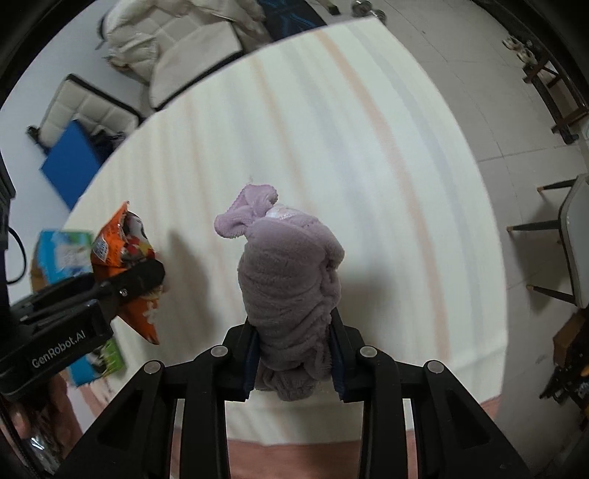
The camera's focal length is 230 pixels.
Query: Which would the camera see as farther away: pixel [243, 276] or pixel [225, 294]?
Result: Pixel [225, 294].
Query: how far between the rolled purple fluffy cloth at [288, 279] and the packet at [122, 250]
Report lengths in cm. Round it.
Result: approx 14 centimetres
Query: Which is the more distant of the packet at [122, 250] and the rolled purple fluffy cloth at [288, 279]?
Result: The packet is further away.
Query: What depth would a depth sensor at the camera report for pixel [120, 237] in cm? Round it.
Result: 14 centimetres or so.
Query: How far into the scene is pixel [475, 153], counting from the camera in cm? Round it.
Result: Estimated at 13 centimetres.
